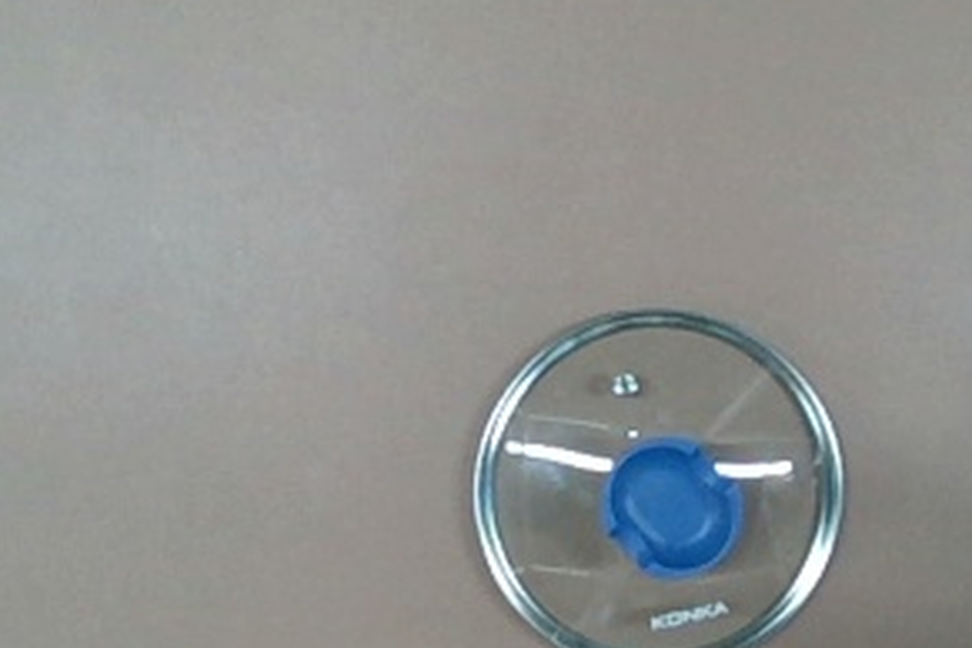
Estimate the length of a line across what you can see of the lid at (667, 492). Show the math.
Physical size ~ 17.4 cm
Endpoints: (475, 492), (840, 492)
Size in the image = 840 - 475 = 365 px
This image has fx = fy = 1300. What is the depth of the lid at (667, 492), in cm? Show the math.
Depth = focal length * physical size / size in the image = 1300 * 17.4 / 365 = 62.0 cm
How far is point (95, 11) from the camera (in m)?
0.60
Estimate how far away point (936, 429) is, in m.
0.62
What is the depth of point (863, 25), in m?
0.61
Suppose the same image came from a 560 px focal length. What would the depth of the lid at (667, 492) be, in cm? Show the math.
Depth = focal length * physical size / size in the image = 560 * 17.4 / 365 = 26.7 cm
